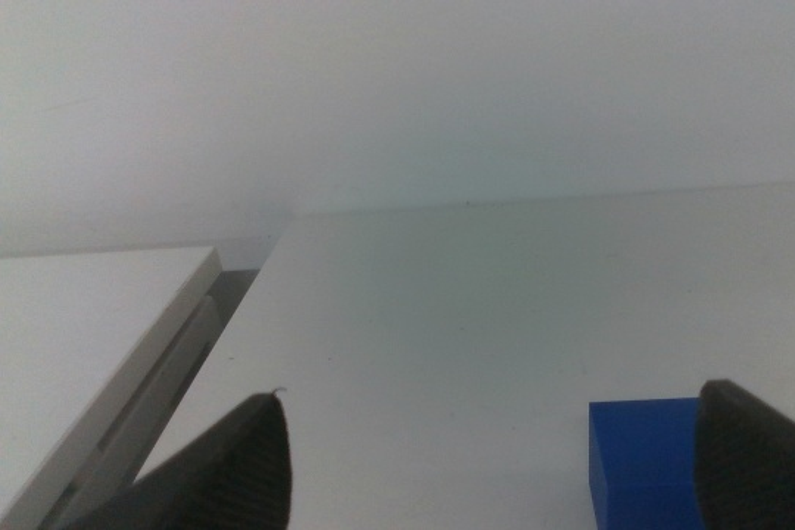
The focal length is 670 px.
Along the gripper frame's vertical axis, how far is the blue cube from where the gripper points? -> The TCP, moving up or down in the tool frame to center on the blue cube, needs to go 101mm down.
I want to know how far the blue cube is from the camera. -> The blue cube appears at a camera distance of 275mm.
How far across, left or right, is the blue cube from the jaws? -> Laterally, the blue cube lies away from the gripper tips by 69mm to the right.
